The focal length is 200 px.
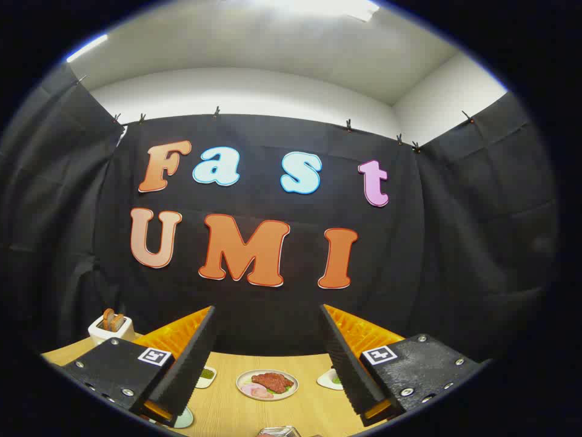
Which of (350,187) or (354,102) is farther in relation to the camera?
(354,102)

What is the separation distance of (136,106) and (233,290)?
2.055 m

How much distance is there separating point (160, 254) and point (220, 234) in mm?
318

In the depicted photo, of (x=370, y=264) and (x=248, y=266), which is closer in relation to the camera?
(x=248, y=266)

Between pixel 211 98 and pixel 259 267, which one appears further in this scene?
pixel 211 98

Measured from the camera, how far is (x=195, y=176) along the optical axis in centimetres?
82.4

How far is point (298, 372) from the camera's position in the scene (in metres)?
0.521

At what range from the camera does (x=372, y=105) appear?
1715 mm

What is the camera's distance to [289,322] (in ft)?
2.472

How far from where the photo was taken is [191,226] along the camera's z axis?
77.8 cm

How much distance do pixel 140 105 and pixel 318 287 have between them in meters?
2.225

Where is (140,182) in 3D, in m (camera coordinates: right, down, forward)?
(-0.760, -0.221, 0.788)

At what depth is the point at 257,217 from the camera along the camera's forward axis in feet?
2.687

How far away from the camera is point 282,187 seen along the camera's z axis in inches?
33.89

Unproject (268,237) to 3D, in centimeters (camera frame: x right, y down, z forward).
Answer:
(-9.2, 8.9, 80.4)

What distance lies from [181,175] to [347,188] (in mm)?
790

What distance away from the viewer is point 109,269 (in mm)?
691
